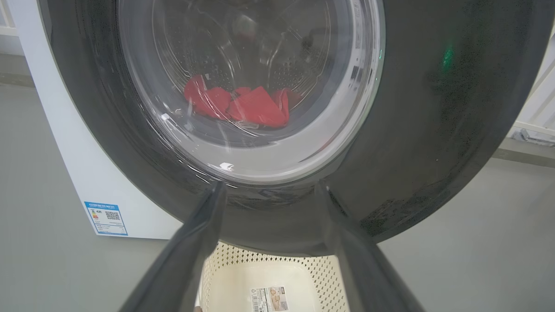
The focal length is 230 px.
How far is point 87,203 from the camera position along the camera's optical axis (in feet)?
1.53

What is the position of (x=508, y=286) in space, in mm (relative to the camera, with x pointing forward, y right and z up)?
(650, 681, -385)

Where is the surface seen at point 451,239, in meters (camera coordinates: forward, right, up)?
(0.763, 0.583, -0.282)

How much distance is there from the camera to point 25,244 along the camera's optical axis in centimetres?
48.5

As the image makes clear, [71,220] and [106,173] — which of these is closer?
[106,173]

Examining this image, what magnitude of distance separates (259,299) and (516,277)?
80.2cm

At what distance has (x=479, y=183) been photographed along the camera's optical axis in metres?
1.06

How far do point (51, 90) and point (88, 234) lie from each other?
39.4cm

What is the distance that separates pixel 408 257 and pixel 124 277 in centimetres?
74.5

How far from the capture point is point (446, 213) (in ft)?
2.86

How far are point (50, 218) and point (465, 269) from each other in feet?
3.84

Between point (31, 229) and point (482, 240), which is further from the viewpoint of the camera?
point (482, 240)

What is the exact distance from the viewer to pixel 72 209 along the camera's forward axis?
57.9 cm

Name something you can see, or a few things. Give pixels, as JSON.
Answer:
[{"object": "door", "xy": [437, 105]}]

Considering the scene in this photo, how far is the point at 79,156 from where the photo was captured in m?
0.39

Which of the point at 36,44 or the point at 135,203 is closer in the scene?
the point at 36,44

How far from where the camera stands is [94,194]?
0.45 metres

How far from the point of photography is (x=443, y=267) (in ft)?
2.18
